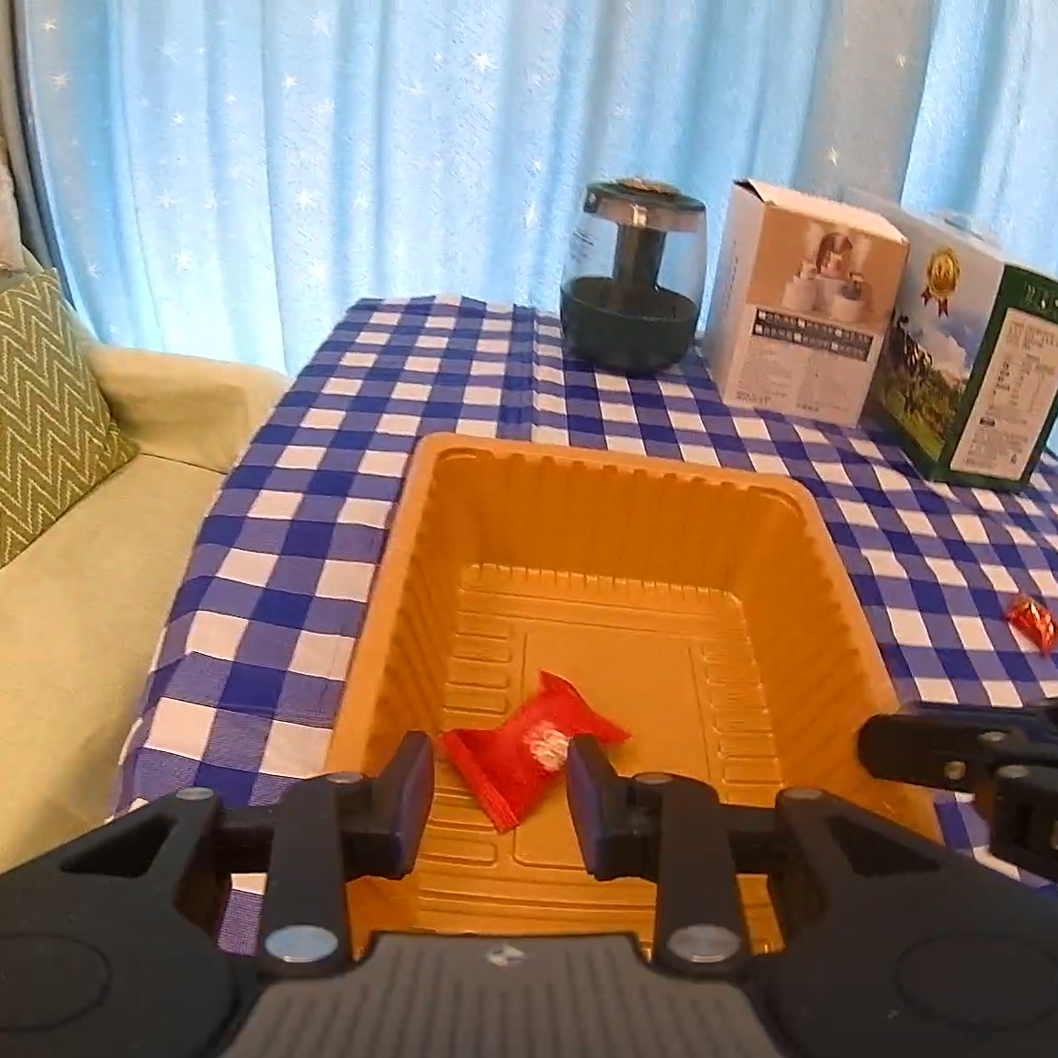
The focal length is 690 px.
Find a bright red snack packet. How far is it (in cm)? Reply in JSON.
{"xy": [509, 764], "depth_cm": 26.7}
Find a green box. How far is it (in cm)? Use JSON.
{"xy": [983, 345], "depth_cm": 41.3}
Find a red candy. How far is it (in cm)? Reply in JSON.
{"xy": [1029, 615], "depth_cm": 36.8}
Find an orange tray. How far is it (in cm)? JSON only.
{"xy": [692, 599], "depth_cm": 37.3}
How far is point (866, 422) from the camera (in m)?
0.56
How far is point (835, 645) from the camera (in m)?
0.28
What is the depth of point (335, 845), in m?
0.08
